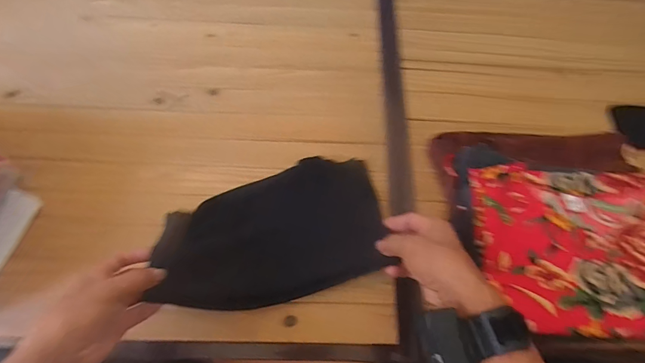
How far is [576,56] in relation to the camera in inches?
27.29

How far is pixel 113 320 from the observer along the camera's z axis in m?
0.344

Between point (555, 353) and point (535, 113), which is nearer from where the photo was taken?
point (555, 353)

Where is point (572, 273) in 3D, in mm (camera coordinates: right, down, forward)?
(300, 110, 430)

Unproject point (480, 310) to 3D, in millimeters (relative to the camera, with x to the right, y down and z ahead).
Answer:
(143, 117, 323)

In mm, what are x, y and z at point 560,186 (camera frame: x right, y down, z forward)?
(322, 7, 483)

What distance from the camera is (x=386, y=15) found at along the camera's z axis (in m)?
0.688

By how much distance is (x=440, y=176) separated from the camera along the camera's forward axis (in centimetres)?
55.2

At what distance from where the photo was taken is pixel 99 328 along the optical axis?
1.092 ft

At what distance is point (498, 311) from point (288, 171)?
33.2 cm

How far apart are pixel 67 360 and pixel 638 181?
691mm

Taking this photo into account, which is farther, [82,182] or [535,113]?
[535,113]

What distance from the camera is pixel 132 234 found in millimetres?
501

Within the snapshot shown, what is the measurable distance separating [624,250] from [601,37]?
1.559 feet

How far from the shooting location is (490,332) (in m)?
0.311

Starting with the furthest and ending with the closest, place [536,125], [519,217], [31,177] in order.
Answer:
1. [536,125]
2. [31,177]
3. [519,217]

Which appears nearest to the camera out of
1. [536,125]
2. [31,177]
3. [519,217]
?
[519,217]

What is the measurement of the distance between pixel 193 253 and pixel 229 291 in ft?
0.215

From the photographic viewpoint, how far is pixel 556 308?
411 millimetres

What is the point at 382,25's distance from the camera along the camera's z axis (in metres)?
0.684

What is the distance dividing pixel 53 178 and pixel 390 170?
504 mm

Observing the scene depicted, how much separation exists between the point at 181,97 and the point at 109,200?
207 millimetres
